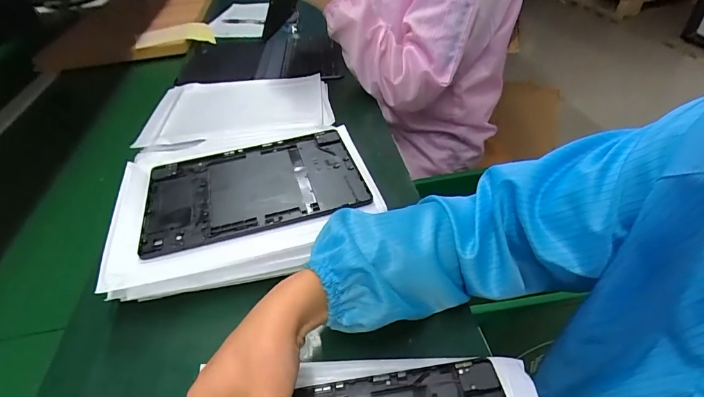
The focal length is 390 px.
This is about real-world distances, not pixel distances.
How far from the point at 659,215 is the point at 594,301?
9.4 centimetres

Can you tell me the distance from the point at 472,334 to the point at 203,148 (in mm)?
402

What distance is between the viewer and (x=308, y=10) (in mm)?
721

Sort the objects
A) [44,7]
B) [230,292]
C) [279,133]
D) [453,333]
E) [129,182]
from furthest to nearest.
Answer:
[44,7] → [279,133] → [129,182] → [230,292] → [453,333]

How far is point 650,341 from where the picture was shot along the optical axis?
0.924 ft

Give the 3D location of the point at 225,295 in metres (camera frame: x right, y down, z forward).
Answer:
(-0.131, 0.100, 0.403)

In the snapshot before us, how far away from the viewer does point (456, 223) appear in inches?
13.83

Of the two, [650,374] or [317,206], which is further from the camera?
[317,206]

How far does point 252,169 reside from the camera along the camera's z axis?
1.545 ft

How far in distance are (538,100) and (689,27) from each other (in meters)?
1.509

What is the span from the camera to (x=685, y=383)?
24.7 centimetres

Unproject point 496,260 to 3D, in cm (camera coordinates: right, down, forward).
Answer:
(13.3, 5.7, 35.7)

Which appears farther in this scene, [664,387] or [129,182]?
[129,182]

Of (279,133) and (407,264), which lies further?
(279,133)

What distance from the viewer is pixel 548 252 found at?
31.0 centimetres

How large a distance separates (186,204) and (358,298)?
231 mm

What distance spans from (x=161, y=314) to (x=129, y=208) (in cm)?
11.6

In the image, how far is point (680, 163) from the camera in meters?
0.237

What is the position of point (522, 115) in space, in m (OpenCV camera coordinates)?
(0.613, -0.297, 1.397)

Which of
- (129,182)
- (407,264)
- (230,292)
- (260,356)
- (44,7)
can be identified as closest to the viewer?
(260,356)

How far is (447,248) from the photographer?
0.347m

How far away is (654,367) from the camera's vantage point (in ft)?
0.906

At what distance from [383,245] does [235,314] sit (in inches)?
7.66
